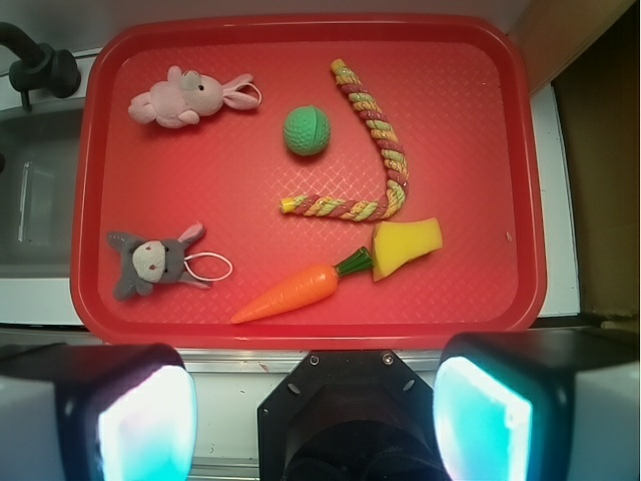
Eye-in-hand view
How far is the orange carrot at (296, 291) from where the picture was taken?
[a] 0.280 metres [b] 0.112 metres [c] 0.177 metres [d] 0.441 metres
a

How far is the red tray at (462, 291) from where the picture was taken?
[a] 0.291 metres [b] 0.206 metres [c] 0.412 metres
a

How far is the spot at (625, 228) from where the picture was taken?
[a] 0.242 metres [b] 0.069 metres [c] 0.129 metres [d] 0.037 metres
a

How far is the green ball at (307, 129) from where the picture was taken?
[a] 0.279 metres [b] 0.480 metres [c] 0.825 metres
a

